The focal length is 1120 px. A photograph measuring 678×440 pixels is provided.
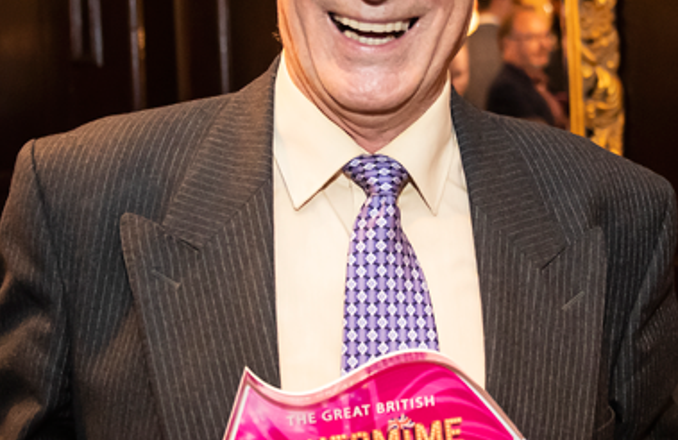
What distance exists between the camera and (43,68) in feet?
15.9

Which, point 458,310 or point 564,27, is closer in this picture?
point 458,310

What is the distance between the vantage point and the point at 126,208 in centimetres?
122

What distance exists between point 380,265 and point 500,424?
0.25 metres

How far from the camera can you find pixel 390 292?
46.9 inches

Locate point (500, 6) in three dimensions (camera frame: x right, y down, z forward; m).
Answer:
(0.56, -0.74, 3.82)

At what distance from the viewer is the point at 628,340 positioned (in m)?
1.30

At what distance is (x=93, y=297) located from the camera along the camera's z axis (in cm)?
119

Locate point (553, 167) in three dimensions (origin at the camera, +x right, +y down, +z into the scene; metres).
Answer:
(0.26, -0.06, 1.36)

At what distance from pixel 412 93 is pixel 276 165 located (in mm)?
189

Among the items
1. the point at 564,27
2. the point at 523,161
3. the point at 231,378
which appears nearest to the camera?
the point at 231,378

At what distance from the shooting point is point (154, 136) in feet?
4.18

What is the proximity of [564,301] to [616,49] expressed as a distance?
2669 mm

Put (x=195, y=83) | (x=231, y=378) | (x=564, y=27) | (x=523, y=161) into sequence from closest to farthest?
(x=231, y=378)
(x=523, y=161)
(x=564, y=27)
(x=195, y=83)

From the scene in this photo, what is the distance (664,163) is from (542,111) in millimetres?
445

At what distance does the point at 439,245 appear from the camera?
4.21ft

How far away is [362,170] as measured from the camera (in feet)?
4.13

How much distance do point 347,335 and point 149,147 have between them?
312 millimetres

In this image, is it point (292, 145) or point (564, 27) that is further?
point (564, 27)

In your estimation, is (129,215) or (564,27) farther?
(564,27)

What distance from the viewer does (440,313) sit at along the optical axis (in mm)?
1238

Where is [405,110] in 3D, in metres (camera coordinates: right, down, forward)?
(0.08, -0.13, 1.26)

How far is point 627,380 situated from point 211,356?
489 mm
